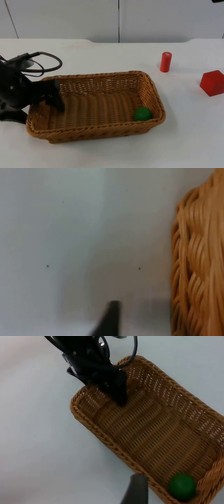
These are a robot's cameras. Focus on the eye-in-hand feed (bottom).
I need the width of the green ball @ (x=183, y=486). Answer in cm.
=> About 4.3 centimeters
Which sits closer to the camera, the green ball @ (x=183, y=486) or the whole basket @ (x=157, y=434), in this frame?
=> The green ball
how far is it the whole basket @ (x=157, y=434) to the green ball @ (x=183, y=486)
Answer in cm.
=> About 12.6 centimeters
